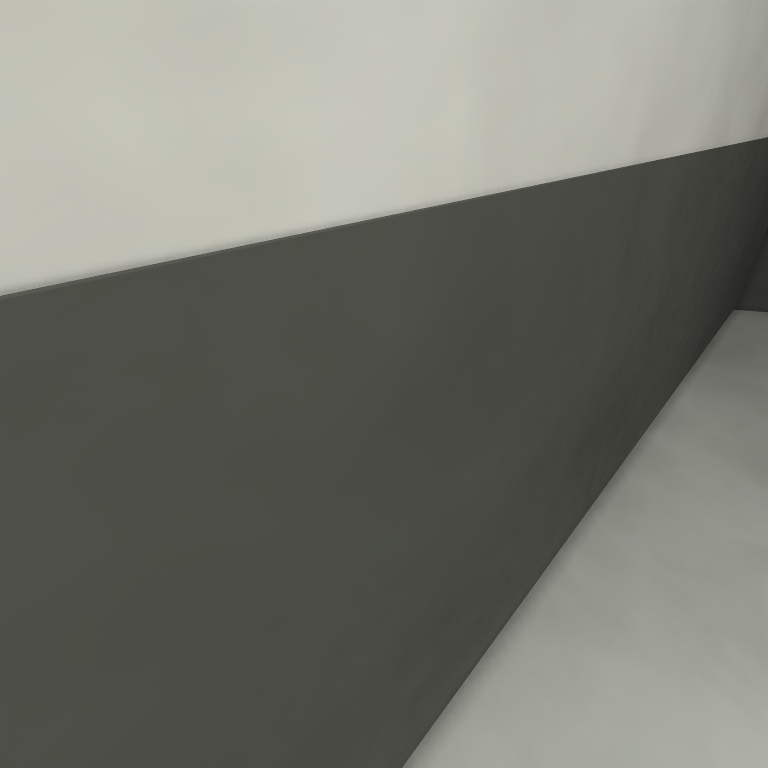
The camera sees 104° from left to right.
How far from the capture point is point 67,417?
15.9cm

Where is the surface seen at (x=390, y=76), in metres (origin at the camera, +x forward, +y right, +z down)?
(0.213, 0.005, -0.221)

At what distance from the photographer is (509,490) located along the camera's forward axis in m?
0.577

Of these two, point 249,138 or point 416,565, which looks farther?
point 416,565

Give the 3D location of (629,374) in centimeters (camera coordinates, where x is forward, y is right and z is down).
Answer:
(88.6, 73.3, -2.8)

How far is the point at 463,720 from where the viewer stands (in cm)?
73.2

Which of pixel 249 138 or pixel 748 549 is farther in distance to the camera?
pixel 748 549

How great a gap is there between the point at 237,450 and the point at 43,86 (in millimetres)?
204

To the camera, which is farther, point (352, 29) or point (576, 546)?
point (576, 546)

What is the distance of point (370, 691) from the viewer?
47.2 centimetres

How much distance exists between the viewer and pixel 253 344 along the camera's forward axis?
0.675 feet

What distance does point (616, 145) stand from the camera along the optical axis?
44.0 cm

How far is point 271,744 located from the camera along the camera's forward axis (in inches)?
13.97

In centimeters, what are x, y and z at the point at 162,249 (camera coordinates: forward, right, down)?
(16.6, -12.4, -7.5)

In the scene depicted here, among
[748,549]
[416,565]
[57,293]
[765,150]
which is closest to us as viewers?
[57,293]

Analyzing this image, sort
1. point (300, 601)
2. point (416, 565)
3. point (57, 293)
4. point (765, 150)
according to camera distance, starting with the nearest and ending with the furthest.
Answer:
point (57, 293) → point (300, 601) → point (416, 565) → point (765, 150)

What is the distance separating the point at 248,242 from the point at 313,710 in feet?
1.820

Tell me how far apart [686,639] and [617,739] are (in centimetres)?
32.4

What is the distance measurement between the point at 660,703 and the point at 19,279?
128.1 cm

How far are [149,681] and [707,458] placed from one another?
1830mm

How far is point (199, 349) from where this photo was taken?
18.7 centimetres

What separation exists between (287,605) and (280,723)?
188 millimetres

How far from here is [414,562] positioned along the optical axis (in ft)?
1.424
